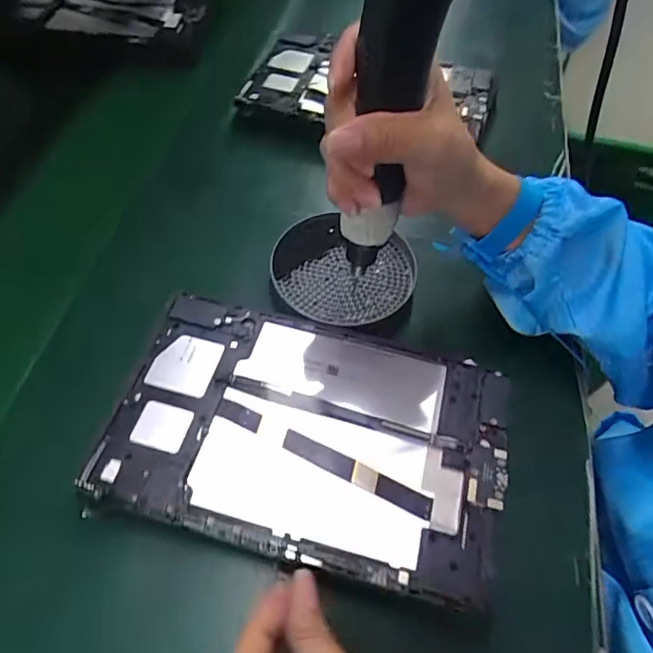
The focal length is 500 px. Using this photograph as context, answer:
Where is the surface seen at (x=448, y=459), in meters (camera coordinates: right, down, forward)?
(0.076, 0.082, 0.311)

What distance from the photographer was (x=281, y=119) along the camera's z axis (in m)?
0.498

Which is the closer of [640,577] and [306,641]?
[306,641]

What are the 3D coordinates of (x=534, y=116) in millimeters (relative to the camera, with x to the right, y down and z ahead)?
(285, -287, 690)

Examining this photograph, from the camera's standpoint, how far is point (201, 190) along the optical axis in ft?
1.570

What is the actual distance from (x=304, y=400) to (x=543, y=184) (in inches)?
8.18

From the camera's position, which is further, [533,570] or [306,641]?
[533,570]

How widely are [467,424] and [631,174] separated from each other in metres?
0.649

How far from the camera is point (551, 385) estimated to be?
0.360 metres

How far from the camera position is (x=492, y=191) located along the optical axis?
30.5cm

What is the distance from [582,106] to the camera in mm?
723

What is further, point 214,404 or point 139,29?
point 139,29

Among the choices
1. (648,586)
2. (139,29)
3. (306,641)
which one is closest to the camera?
(306,641)

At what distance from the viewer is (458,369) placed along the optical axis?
1.128 ft

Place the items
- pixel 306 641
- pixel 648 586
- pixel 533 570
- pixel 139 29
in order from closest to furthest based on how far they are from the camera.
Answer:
pixel 306 641
pixel 648 586
pixel 533 570
pixel 139 29

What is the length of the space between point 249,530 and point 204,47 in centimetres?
59.2

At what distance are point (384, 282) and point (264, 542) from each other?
0.707 ft

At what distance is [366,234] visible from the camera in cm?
30.4

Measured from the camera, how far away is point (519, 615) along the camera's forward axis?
0.310 m

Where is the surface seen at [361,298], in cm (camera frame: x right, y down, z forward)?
(2.8, -2.2, 39.8)

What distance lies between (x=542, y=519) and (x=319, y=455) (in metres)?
0.158

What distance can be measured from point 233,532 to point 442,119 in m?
0.251

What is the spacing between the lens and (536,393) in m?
0.358
